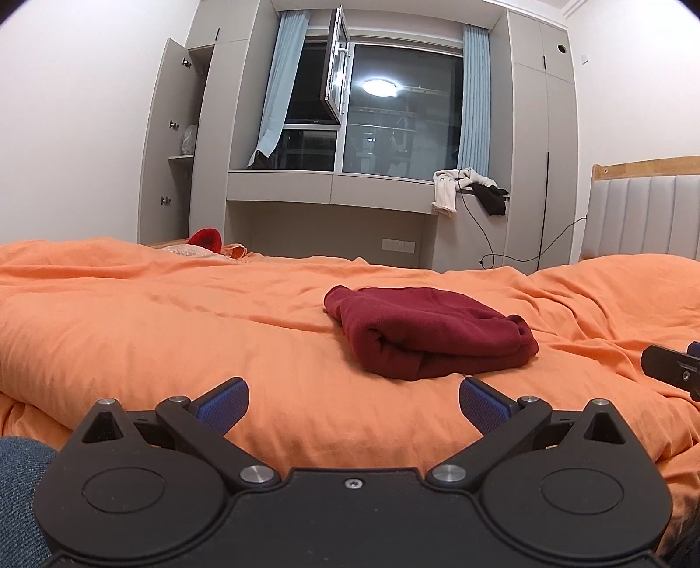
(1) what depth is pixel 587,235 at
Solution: Approximately 144 cm.
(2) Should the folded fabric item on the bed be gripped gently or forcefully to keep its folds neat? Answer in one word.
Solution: Gently
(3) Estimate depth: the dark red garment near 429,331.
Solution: Approximately 31 cm.
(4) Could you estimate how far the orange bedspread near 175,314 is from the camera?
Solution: Approximately 37 cm.
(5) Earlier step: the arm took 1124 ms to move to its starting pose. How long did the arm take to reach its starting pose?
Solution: It took 1124 ms.
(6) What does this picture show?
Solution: A gripper faces a bed with orange bedding and a folded dark red garment on it, with a window, curtains and tall cabinets behind.
